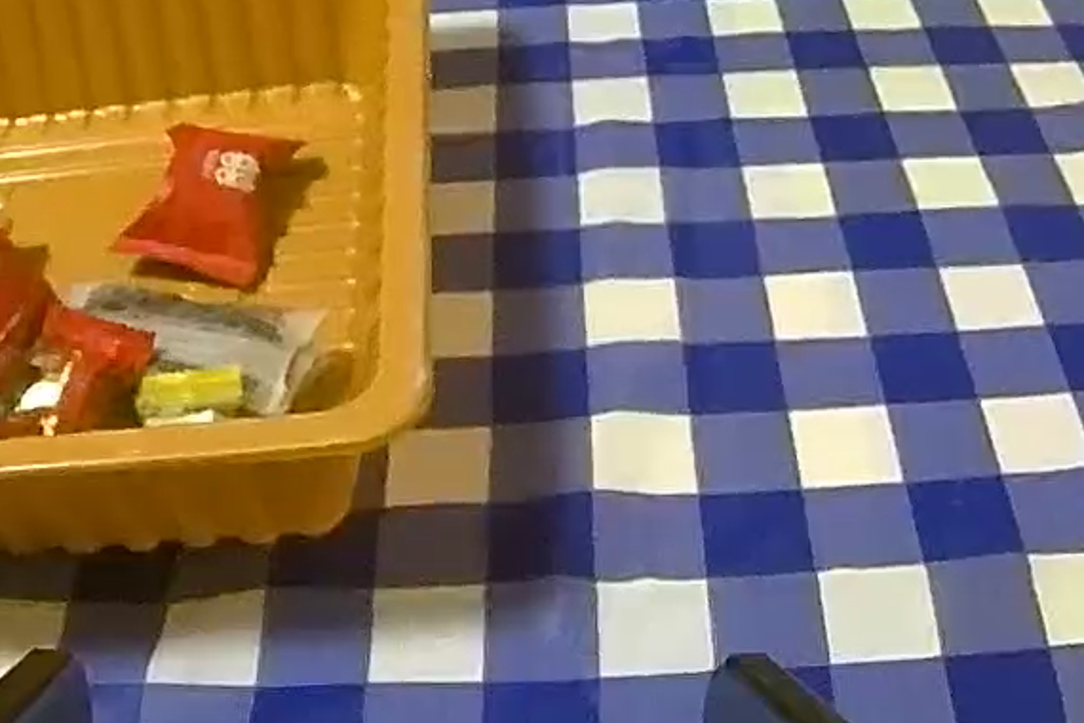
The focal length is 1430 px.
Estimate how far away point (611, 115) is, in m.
0.490
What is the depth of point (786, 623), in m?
0.328
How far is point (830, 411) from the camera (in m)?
0.376
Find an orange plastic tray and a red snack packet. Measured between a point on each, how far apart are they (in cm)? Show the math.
Orange plastic tray: at (25, 82), depth ≈ 52.7 cm
Red snack packet: at (206, 219), depth ≈ 44.7 cm
Gap across the image ≈ 10.2 cm
Depth gap = 52.7 − 44.7 = 8.0 cm
Distance = √(gap across the image² + depth gap²) = √(10.2² + 8.0²) = 13.0 cm
